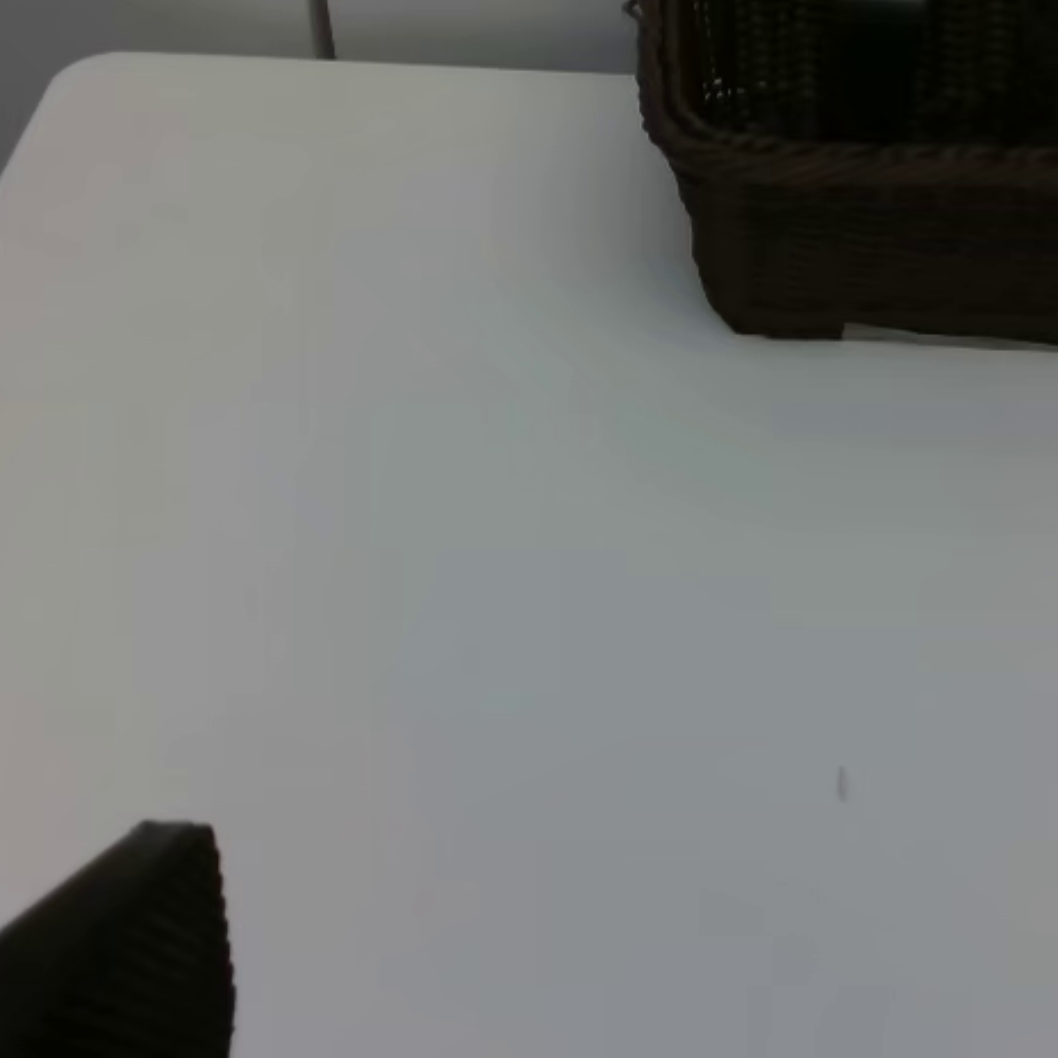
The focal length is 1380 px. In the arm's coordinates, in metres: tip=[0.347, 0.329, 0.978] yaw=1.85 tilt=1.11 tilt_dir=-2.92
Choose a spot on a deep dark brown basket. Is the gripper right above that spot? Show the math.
Deep dark brown basket: at (993, 240)
Spot straight below the gripper: below the picture
Error right in the picture ~ 0.144 m
Error up in the picture ~ 0.330 m
Picture right, in the arm's axes = (cos(yaw), sin(yaw)) = (cos(1.85), sin(1.85)) = (-0.276, 0.961)
Picture up, in the arm's axes = (-sin(yaw), cos(yaw)) = (-0.961, -0.276)
Move = error right * picture right + error up * picture up = 0.144 * (-0.276, 0.961) + 0.330 * (-0.961, -0.276) = (-0.357, 0.047) m
Target = tip + move = (0.347, 0.329) + (-0.357, 0.047) = (-0.010, 0.376) m
Length of the move = sqrt((-0.357)**2 + 0.047**2) = 0.360 m
Lined up (within 0.02 m)? 0.360 >= 0.02, so no
